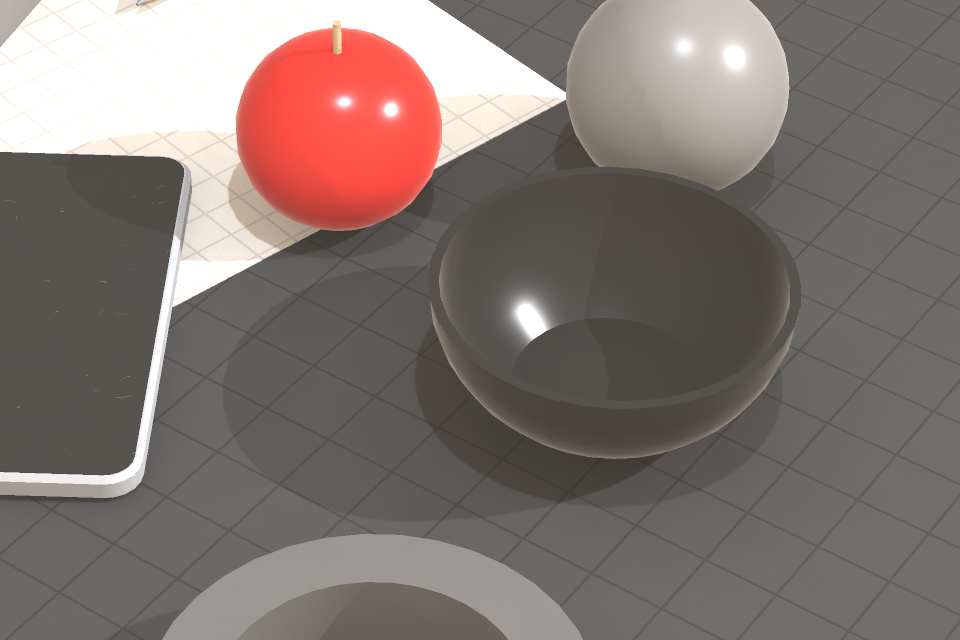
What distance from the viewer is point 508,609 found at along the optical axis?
2.286 ft

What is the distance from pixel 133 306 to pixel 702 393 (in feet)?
0.569

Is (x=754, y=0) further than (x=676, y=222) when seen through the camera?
Yes

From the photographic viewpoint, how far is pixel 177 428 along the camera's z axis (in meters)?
0.779

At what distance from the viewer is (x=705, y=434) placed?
29.60 inches

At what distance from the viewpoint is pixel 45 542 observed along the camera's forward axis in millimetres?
745

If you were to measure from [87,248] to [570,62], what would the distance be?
0.153m

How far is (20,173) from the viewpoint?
849mm

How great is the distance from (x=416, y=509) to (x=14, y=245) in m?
0.154

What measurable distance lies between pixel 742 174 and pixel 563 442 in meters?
0.133

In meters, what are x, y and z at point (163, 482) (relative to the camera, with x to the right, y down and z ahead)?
(-0.085, 0.044, 0.763)

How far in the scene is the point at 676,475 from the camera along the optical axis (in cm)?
76.8

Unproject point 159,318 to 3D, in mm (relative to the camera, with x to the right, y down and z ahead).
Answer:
(-91, 0, 801)

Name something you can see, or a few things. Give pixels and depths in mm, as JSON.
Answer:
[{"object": "bowl", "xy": [613, 308], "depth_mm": 810}]

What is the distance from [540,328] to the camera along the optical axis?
0.805m

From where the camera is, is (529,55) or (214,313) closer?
(214,313)

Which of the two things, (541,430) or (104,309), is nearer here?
(541,430)

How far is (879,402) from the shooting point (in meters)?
0.791
